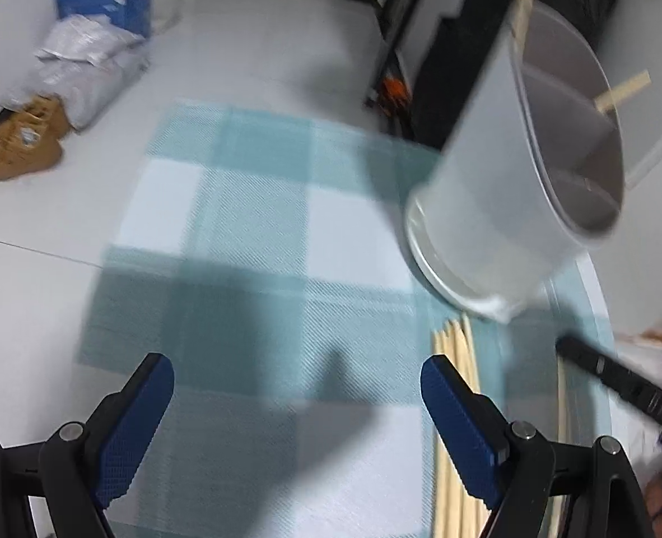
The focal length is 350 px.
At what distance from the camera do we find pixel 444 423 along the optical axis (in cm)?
9.2

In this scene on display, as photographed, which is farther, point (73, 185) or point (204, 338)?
point (73, 185)

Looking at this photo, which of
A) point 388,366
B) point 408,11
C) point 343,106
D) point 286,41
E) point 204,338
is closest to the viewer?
point 204,338

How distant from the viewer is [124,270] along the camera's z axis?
167mm

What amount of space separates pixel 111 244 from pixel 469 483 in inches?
8.04

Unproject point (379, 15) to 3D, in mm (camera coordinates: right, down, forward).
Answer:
(341, -1543, 1689)

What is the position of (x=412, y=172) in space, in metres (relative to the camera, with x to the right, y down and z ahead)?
(0.071, -0.082, 0.284)

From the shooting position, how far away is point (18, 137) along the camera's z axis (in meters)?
0.524

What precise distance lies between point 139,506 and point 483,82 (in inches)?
10.80

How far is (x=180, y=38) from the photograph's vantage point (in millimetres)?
1048

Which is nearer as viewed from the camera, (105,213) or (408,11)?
(105,213)

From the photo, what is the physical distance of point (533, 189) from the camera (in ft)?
0.446

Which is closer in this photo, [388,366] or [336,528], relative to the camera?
[336,528]

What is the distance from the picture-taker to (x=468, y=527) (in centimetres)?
15.0

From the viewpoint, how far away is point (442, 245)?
0.204 meters

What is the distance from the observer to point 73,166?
2.126ft

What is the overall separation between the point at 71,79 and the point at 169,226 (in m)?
0.883

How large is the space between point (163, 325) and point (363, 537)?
0.499 feet

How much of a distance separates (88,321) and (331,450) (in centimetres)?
14.3

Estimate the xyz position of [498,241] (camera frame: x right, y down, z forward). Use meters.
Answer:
(0.090, -0.015, 0.168)

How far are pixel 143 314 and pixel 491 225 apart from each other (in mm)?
188

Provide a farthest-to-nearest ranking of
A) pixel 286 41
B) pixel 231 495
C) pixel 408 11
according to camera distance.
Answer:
pixel 286 41
pixel 408 11
pixel 231 495

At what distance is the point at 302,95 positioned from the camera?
101.2 centimetres
